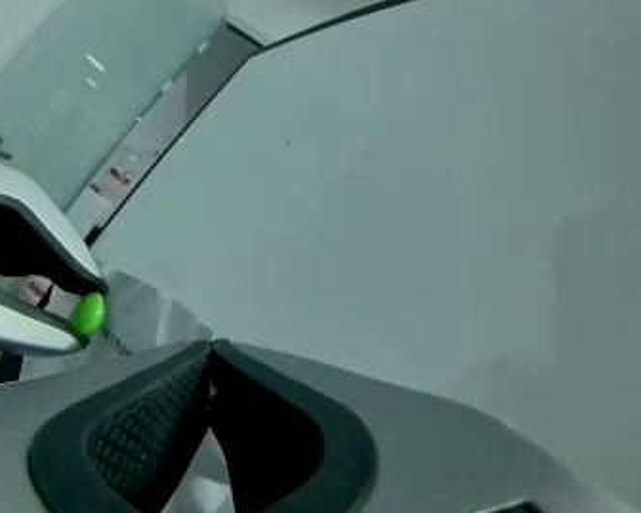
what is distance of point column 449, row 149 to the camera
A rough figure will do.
18 centimeters
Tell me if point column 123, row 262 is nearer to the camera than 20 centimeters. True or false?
false
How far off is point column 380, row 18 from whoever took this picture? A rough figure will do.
31 centimeters
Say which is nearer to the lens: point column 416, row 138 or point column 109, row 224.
point column 416, row 138
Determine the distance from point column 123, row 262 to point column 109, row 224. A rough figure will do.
24 centimeters
